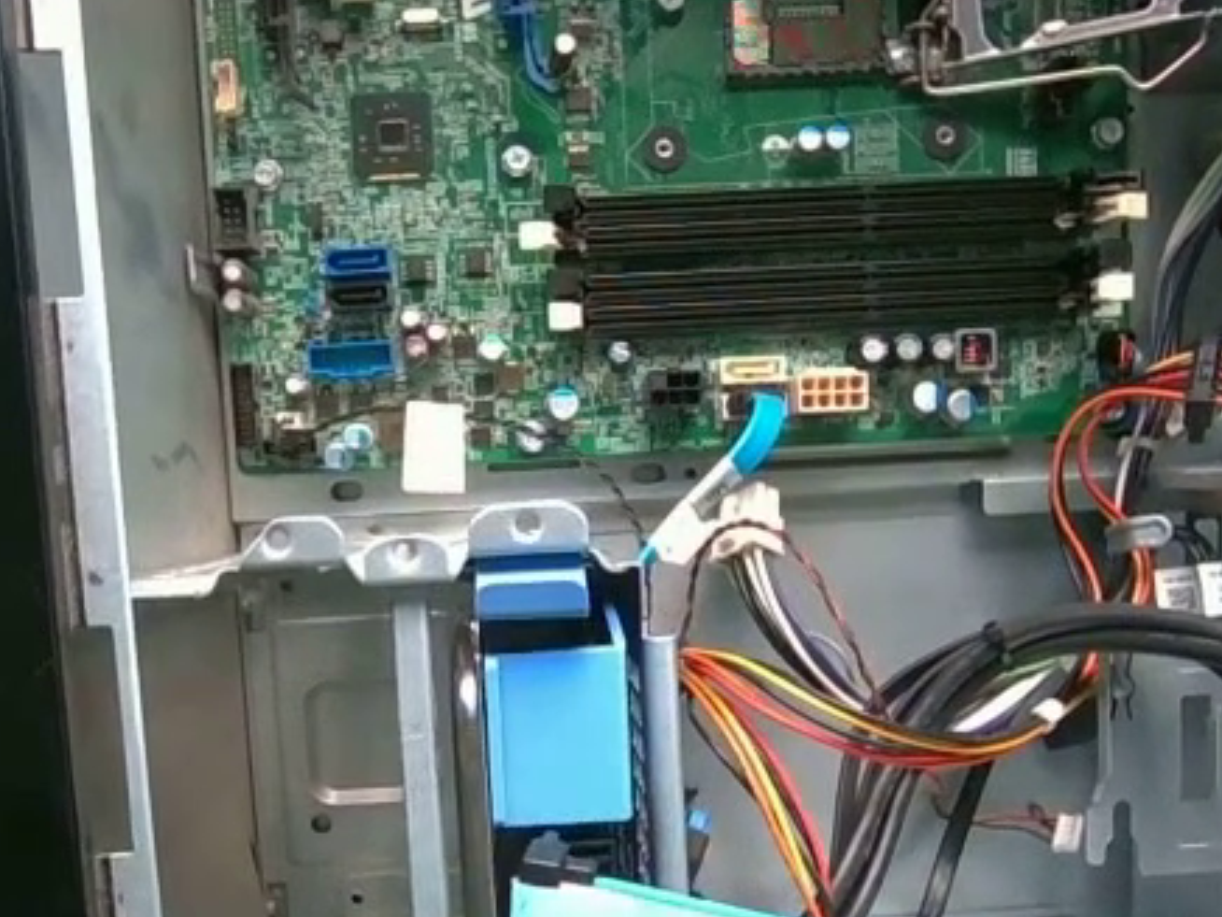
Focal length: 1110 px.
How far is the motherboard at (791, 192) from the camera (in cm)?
28.3
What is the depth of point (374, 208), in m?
0.293
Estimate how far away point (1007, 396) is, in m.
0.301
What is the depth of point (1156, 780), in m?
0.268
